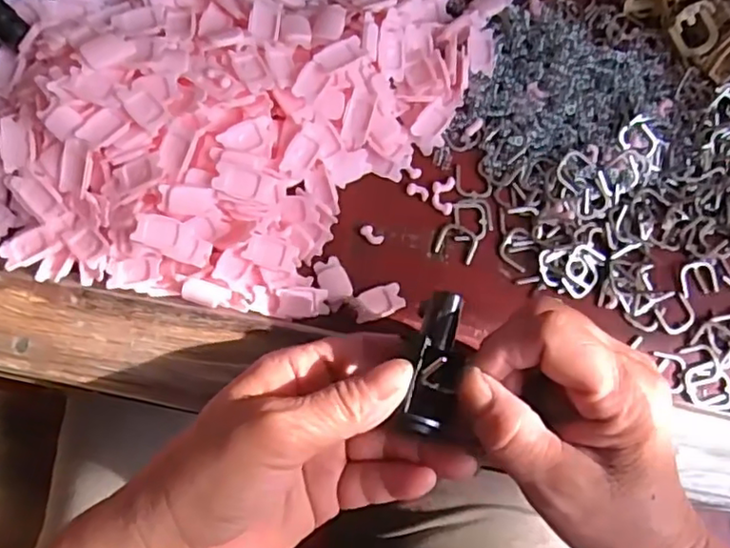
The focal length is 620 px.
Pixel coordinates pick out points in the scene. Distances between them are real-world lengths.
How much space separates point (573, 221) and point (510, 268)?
39mm

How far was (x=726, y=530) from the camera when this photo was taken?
64.9 centimetres

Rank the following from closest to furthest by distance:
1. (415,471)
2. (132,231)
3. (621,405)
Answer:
(621,405) < (415,471) < (132,231)

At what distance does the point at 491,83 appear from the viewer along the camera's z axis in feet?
1.021

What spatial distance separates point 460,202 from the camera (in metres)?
0.306

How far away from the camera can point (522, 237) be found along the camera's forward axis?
0.305 m

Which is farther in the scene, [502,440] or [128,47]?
[128,47]

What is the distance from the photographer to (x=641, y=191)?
30.8cm

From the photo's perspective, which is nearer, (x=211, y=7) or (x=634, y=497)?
(x=634, y=497)

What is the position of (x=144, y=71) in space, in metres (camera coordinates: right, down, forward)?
(-0.096, -0.088, 0.270)

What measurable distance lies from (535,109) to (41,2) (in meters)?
0.235

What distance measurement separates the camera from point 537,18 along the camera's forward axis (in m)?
0.320

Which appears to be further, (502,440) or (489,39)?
(489,39)

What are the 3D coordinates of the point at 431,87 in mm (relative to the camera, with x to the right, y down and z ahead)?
(33, -91, 304)

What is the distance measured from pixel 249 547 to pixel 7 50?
0.787 ft

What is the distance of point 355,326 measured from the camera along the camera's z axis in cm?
28.9

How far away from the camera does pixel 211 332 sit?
271mm

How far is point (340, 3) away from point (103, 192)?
147mm

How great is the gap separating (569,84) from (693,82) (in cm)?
6.5

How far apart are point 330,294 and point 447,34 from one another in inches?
5.65

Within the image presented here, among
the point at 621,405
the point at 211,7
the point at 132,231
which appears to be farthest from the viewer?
the point at 211,7

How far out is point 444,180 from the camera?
30.7cm

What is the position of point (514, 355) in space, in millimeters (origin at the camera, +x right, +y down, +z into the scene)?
(53, 29, 218)
